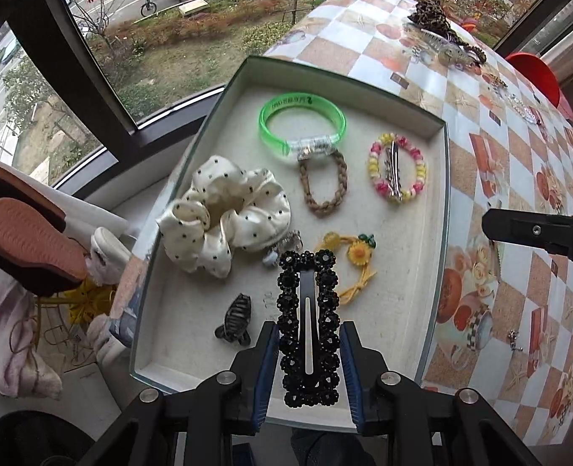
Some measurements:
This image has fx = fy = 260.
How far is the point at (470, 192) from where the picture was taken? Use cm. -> Around 23.9cm
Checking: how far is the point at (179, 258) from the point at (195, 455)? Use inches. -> Around 5.3in
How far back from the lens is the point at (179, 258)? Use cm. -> Around 16.3cm
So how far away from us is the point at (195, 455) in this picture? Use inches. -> Around 1.6in
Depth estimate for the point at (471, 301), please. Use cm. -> Around 20.8cm
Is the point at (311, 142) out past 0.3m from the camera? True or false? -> False
